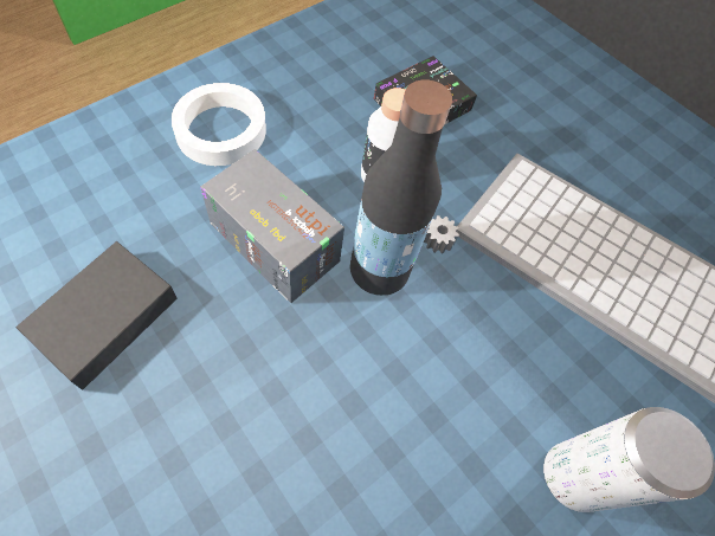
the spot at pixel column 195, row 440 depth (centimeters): 44.1
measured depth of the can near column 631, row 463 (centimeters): 34.1
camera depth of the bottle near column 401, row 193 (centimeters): 38.4
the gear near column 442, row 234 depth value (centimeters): 53.6
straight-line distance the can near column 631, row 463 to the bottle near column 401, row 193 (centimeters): 22.1
